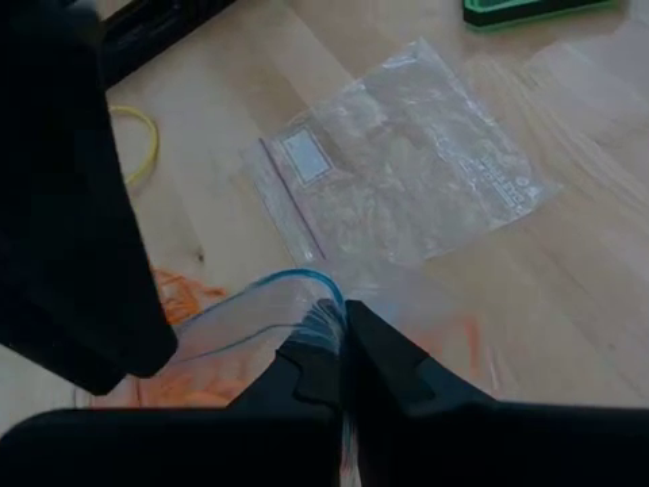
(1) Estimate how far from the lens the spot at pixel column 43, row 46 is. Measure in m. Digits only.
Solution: 0.079
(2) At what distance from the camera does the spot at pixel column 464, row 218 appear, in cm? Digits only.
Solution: 29.0
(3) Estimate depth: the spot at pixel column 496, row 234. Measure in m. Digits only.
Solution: 0.281
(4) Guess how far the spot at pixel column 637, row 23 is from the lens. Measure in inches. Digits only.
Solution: 12.5
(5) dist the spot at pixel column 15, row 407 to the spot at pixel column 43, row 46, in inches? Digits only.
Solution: 13.6
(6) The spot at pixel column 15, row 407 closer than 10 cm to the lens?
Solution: no
